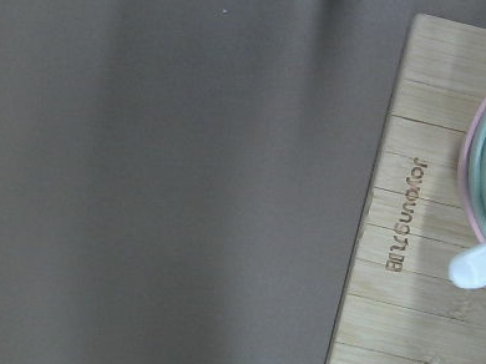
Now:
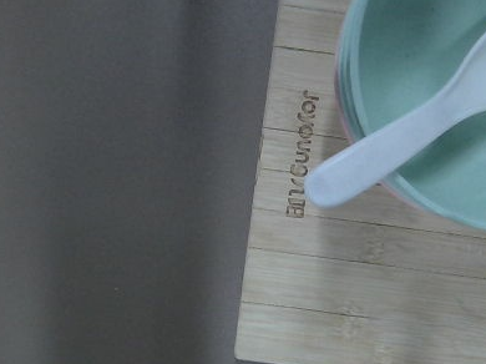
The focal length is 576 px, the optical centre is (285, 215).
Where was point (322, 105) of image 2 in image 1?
[430, 172]
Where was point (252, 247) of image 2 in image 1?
[351, 293]
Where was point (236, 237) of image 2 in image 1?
[335, 282]
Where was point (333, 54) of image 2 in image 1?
[447, 129]
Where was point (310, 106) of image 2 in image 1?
[419, 172]
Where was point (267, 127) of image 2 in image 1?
[377, 187]
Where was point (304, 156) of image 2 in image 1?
[408, 216]
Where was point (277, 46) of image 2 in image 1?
[395, 115]
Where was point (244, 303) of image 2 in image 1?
[338, 344]
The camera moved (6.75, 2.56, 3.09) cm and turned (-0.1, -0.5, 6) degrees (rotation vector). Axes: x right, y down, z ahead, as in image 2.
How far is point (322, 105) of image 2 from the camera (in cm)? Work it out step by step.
Same point in image 1: (430, 172)
Lens distortion: small
Without the rotation = (430, 172) rotated by (0.1, 0.5, -6) degrees = (430, 156)
Disparity in x = 430 − 322 = 108 px
Pixels from centre = 430 − 285 = 145 px
Depth = (focal length × move right − pixels from centre × move ahead) ÷ disparity = (576 × 6.75 − 145 × 3.09) ÷ 108 = (3888 − 448.05) ÷ 108 = 3439.95 ÷ 108 = 31.9 cm
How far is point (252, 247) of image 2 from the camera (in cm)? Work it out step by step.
Same point in image 1: (351, 293)
Lens distortion: small
Without the rotation = (351, 293) rotated by (0.1, 0.5, -6) degrees = (364, 284)
Disparity in x = 364 − 252 = 112 px
Pixels from centre = 364 − 285 = 79 px
Depth = (focal length × move right − pixels from centre × move ahead) ÷ disparity = (576 × 6.75 − 79 × 3.09) ÷ 112 = (3888 − 244.11) ÷ 112 = 3643.89 ÷ 112 = 32.5 cm
